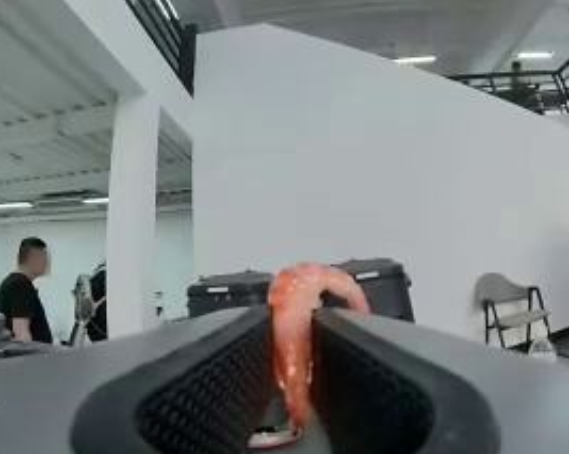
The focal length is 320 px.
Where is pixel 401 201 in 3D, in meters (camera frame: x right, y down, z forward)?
(0.984, -0.190, 2.621)

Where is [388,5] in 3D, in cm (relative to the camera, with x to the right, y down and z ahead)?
(207.5, -425.0, 509.8)

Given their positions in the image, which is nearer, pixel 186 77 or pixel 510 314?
pixel 510 314

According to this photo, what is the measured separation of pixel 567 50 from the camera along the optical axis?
543.7cm

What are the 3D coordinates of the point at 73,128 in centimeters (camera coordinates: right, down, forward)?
(-181.4, -75.0, 238.6)

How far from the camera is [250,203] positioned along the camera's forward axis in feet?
8.852

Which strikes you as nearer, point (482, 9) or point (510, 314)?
point (510, 314)

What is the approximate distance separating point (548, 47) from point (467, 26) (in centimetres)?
219.6

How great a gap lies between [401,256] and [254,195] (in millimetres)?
1318

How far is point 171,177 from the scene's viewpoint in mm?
4179

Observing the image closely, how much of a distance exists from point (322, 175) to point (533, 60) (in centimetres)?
718.9

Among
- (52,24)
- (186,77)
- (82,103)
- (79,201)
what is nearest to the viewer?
(52,24)

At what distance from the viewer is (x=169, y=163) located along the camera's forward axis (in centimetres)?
371.6

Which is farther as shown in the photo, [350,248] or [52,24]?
[350,248]

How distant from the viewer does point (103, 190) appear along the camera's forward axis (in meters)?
4.121

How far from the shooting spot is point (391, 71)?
270.0 cm

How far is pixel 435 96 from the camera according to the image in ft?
8.721

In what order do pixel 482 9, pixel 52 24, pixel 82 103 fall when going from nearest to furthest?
1. pixel 52 24
2. pixel 82 103
3. pixel 482 9

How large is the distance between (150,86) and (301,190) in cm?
143.9

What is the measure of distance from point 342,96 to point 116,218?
210.0 centimetres

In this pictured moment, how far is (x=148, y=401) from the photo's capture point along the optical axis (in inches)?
2.73

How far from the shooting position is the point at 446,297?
2.549m

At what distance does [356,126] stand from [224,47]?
155.0cm
